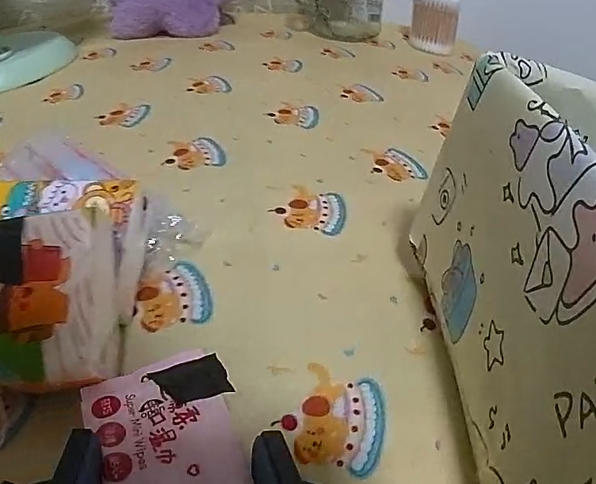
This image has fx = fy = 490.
**Question:** Looking at this photo, what's the depth of pixel (86, 337)? No need to be exact. Don't use digits.
**Answer:** one hundred twenty-eight millimetres

**Question:** Report the depth value at pixel (338, 366). No need to be exact. Don't use digits.
**Answer:** one hundred seventy millimetres

**Question:** How far is pixel (561, 322) located from pixel (124, 407)? No need to be exact. Don't use digits.
**Answer:** one hundred sixteen millimetres

**Question:** How far is pixel (544, 204) from where the picture was taken? No need to be exact. Don't use digits.
**Answer:** one hundred twelve millimetres

**Question:** i need the depth for pixel (62, 158)
No need to be exact. Don't use digits.
**Answer:** two hundred five millimetres

**Question:** Quick one: depth of pixel (418, 266)? No need to be exact. Don't use digits.
**Answer:** two hundred nineteen millimetres

**Question:** Estimate the camera's range to pixel (561, 322). No need to be exact. Don't use digits.
**Answer:** one hundred one millimetres

**Question:** Compute the depth of pixel (124, 407) in camera coordinates. No need to be exact. Don't use digits.
**Answer:** one hundred twenty-three millimetres

